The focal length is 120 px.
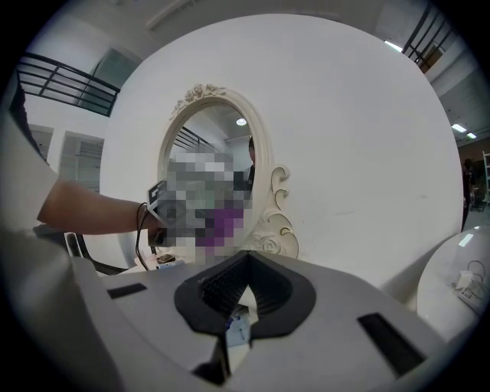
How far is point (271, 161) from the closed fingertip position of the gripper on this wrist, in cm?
26.6

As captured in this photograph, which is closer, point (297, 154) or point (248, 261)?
point (248, 261)

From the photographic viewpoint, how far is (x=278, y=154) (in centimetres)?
31.1

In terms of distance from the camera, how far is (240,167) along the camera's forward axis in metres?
0.38

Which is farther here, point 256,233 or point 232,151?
point 232,151

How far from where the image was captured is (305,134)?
291 millimetres

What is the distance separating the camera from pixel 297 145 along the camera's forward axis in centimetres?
29.8

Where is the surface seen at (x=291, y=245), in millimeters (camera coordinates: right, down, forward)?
(126, 140, 301)

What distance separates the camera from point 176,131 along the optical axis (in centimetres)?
46.8

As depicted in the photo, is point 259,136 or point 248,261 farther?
point 259,136

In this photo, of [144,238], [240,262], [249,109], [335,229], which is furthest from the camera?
[144,238]

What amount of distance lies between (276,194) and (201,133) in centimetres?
39.4

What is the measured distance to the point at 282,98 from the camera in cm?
30.1

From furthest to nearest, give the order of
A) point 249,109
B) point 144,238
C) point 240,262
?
point 144,238
point 249,109
point 240,262

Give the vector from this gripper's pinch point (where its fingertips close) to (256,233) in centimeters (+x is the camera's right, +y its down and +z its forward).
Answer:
(3.3, 6.0, 22.8)

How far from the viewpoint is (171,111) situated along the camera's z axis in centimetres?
42.2

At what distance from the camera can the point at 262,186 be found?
1.049ft

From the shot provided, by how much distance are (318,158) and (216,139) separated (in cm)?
35.7

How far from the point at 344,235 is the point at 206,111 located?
68.4 centimetres

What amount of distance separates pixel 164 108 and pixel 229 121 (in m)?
0.39

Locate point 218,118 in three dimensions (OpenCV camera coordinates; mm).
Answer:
(-115, -308, 407)

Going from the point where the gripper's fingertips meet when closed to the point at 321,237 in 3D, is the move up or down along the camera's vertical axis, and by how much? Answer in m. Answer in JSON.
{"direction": "down", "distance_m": 0.069}

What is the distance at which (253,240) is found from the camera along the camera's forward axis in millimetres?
339

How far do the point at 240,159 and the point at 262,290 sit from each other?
365mm

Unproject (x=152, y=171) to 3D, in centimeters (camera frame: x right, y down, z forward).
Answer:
(-45.1, -11.2, 45.8)

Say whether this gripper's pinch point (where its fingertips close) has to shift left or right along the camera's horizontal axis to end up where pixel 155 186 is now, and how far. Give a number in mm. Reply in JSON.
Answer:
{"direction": "left", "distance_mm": 179}

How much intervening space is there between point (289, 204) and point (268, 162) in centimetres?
13.3
